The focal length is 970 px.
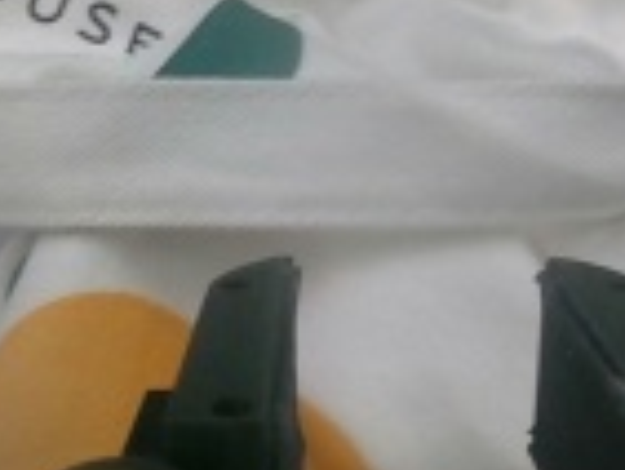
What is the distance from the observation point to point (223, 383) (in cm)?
7.8

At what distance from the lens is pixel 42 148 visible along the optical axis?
0.147m

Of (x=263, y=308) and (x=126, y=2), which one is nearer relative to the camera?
(x=263, y=308)

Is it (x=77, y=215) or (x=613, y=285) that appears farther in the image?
(x=77, y=215)

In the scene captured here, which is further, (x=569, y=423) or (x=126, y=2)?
(x=126, y=2)

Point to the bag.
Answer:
[330, 33]

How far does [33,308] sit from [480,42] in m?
0.111

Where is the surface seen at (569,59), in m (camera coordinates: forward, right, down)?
(0.198, 0.053, -0.036)

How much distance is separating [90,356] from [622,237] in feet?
0.271

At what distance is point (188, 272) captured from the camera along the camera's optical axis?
0.151m

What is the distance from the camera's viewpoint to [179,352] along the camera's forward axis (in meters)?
0.142

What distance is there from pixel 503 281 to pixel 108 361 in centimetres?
5.9

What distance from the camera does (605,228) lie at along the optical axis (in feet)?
0.490

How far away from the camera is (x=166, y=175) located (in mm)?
142

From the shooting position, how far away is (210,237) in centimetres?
15.3

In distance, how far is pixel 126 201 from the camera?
0.471 ft

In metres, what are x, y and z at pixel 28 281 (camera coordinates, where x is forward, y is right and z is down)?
(0.148, -0.043, 0.007)
